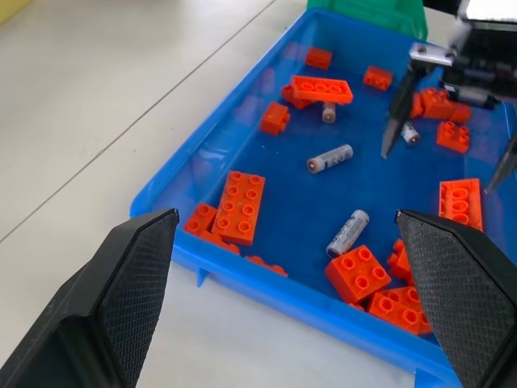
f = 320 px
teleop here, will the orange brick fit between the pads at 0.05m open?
yep
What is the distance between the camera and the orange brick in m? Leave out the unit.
0.21
